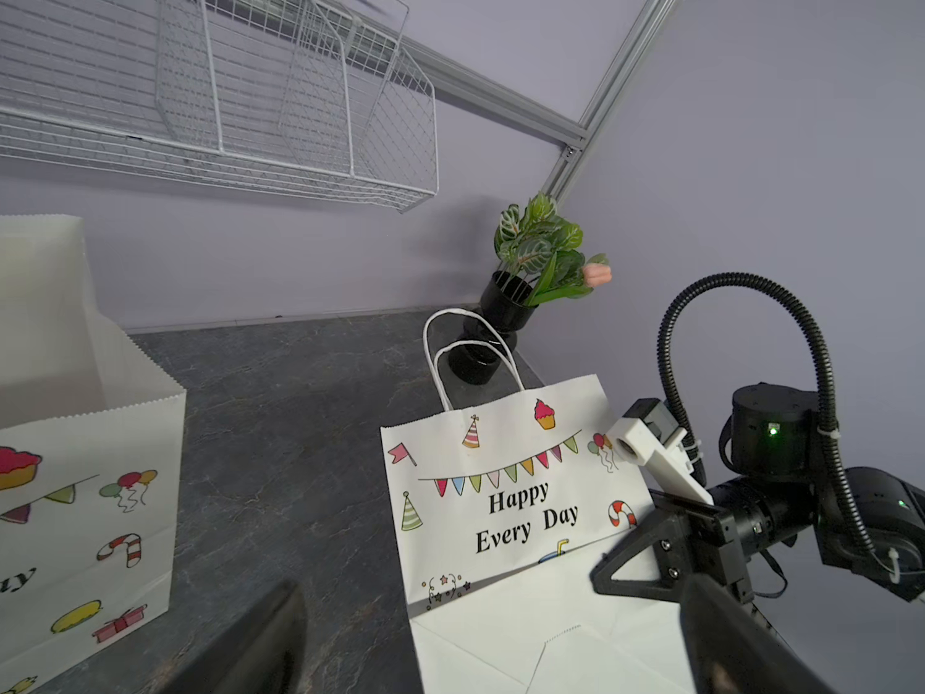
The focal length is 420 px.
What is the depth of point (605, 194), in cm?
79.3
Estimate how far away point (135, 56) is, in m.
0.367
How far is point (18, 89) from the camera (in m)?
0.338
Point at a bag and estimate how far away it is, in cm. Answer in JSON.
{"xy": [33, 508], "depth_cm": 19.7}
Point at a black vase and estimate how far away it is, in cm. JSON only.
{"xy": [474, 364], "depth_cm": 74.0}
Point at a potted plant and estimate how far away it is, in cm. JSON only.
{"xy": [544, 271], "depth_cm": 65.4}
